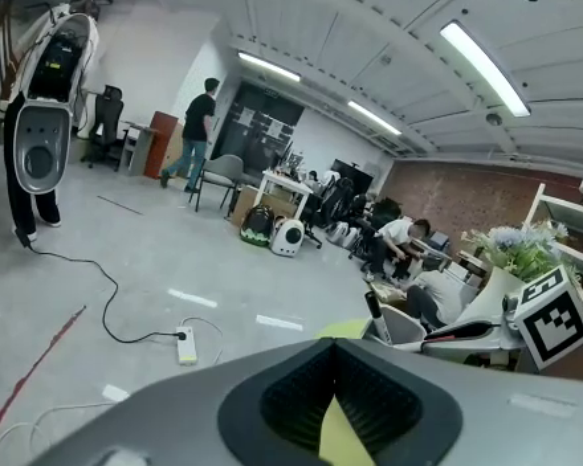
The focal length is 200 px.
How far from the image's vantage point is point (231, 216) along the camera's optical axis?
271.7 centimetres

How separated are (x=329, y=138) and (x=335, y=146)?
250mm

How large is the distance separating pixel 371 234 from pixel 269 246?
1555 millimetres

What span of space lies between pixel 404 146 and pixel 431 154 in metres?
0.64

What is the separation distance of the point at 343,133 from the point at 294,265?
382.2cm

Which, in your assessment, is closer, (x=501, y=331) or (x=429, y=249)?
(x=501, y=331)

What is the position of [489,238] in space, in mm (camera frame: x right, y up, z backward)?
(385, -6, -276)

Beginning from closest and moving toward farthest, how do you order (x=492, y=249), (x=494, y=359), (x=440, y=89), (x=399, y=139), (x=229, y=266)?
(x=494, y=359) < (x=492, y=249) < (x=229, y=266) < (x=440, y=89) < (x=399, y=139)

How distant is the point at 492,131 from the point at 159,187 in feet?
15.64

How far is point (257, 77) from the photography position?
4167 millimetres

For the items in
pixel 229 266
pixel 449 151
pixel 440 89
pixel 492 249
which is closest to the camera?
pixel 492 249

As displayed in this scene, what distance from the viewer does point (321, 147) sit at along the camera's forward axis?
458.1cm

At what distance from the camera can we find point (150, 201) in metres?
2.15

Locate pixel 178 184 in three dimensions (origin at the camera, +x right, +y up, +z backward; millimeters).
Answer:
(-1874, 796, -3170)

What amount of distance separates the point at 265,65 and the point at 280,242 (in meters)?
3.15

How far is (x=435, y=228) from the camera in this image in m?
3.10

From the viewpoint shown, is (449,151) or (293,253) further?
(449,151)

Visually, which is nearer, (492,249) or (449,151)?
(492,249)

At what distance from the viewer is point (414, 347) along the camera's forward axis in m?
0.21

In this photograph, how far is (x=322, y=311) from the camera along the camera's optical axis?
58.38 inches

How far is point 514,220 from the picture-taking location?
168.3cm

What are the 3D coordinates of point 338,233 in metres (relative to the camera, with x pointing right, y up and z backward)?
(0.814, -0.007, -3.409)

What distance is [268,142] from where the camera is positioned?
4669 millimetres
